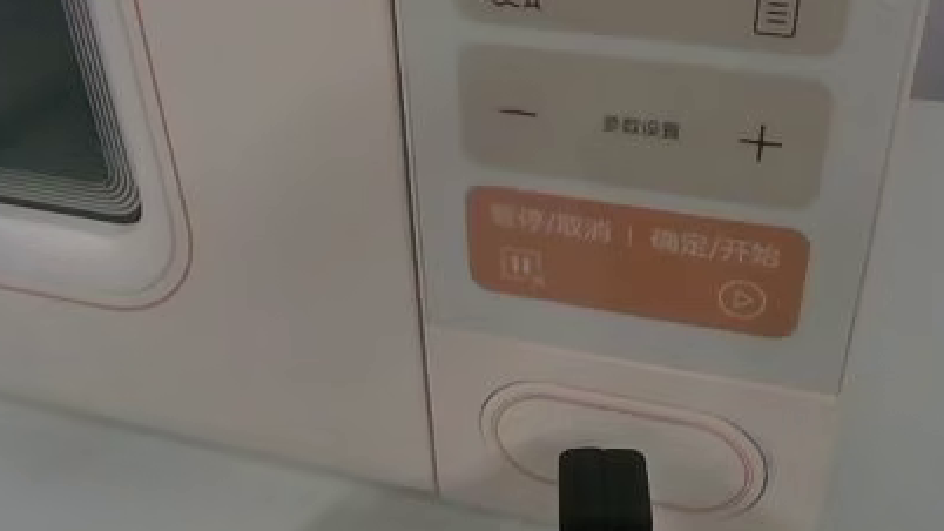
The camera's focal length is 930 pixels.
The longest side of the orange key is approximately six centimetres.
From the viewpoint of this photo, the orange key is sixteen centimetres away.
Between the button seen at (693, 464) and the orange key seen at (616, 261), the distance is five centimetres.
